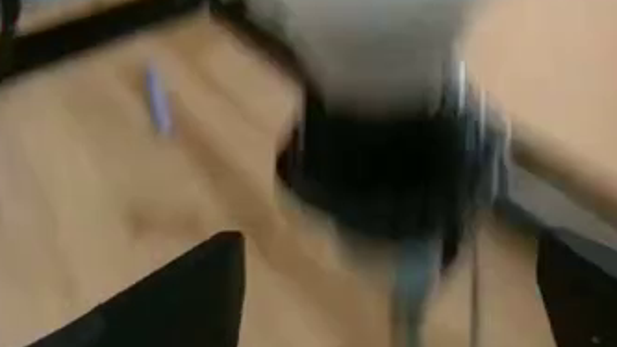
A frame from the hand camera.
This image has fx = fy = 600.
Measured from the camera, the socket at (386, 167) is 16 cm away.
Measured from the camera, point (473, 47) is 56 cm away.
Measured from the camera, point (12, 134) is 56 cm away.
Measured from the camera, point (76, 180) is 49 cm away.
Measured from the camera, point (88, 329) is 7 cm away.
